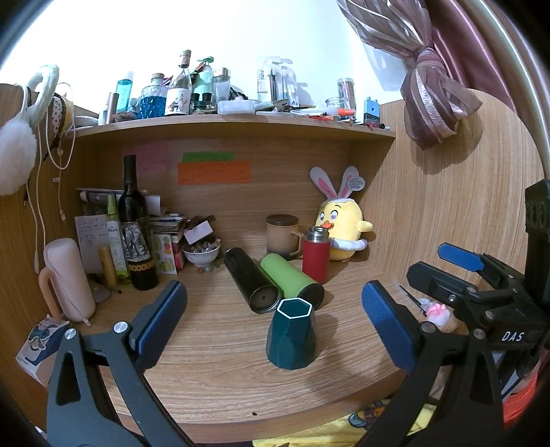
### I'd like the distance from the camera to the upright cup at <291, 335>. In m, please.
0.23 meters.

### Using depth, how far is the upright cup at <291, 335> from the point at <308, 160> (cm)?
52 centimeters.

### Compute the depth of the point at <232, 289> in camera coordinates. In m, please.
0.45 meters.

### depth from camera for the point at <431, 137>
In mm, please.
264 millimeters.

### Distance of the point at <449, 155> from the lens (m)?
0.29 meters.

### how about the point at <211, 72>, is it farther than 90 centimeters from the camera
No.

